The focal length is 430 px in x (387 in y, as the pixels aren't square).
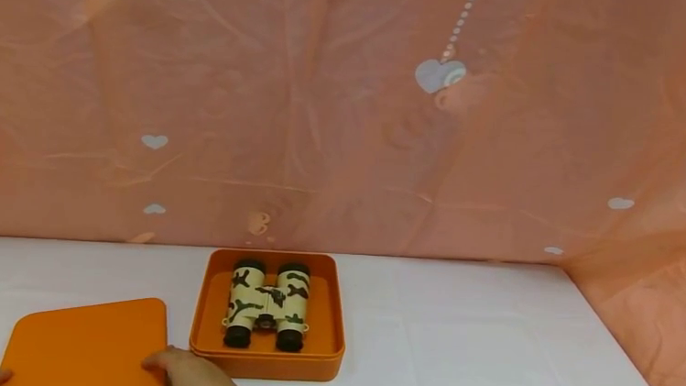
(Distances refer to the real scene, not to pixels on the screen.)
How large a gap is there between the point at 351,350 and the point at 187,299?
0.782ft

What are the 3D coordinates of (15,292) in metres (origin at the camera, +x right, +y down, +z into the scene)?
(-0.452, 0.154, 0.559)

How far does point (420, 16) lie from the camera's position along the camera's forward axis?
1.512 ft

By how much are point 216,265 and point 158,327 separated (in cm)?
11.8

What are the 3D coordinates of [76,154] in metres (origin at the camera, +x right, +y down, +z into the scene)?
(-0.345, -0.055, 0.527)

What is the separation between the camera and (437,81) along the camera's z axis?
523 mm

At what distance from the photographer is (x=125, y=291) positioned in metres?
0.59

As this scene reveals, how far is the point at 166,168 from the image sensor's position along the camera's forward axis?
56.0cm

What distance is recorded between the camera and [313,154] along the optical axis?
0.56 metres

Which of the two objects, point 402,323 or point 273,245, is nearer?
point 402,323

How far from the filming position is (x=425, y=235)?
0.71 m

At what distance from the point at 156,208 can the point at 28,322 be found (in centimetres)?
22.4

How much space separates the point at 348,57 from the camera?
47.9 centimetres

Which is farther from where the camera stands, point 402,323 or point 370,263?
point 370,263

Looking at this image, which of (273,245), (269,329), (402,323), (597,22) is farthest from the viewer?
(273,245)

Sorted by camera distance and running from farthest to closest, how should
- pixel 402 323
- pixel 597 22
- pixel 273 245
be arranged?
1. pixel 273 245
2. pixel 402 323
3. pixel 597 22

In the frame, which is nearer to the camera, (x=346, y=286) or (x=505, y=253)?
(x=346, y=286)

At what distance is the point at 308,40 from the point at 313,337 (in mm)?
419

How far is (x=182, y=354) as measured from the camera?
459mm

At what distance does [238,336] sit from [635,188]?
54.6cm

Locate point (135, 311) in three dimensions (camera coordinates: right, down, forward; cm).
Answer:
(-28.0, 17.9, 56.3)

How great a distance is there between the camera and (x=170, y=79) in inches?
18.24

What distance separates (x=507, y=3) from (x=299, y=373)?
0.51 m
